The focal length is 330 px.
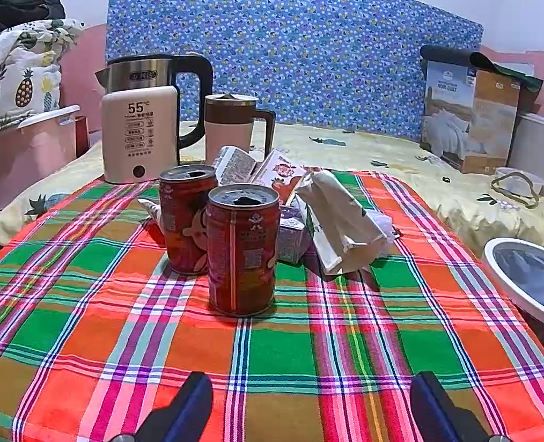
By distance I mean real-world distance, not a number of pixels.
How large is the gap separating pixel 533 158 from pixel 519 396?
1.507 meters

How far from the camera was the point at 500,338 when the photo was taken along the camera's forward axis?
21.6 centimetres

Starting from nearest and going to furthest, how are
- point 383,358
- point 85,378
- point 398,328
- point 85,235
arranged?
point 85,378 < point 383,358 < point 398,328 < point 85,235

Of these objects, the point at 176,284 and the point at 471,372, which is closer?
the point at 471,372

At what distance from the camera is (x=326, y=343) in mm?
212

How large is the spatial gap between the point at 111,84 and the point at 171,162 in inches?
7.24

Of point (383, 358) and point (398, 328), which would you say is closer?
point (383, 358)

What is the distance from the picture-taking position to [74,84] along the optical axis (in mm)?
1409

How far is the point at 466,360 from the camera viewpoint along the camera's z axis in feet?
0.638

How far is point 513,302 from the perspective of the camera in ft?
0.914

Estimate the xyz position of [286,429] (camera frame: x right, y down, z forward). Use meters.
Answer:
(0.006, 0.107, 0.147)

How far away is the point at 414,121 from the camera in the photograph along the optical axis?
1624 millimetres

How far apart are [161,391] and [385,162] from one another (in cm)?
112.8

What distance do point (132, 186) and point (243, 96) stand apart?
0.238 m

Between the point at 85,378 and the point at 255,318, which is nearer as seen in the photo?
the point at 85,378

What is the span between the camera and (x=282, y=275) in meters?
0.287

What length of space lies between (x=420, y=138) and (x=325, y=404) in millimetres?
1771

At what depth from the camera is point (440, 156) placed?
1.461 meters

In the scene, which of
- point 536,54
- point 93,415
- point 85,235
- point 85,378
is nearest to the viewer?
point 93,415

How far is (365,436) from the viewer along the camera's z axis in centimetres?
14.2

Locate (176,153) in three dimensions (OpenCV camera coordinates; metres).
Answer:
(-0.174, -0.128, 0.583)

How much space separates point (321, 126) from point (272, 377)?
157.7cm

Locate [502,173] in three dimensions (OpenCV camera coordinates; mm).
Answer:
(951, -252, 1155)
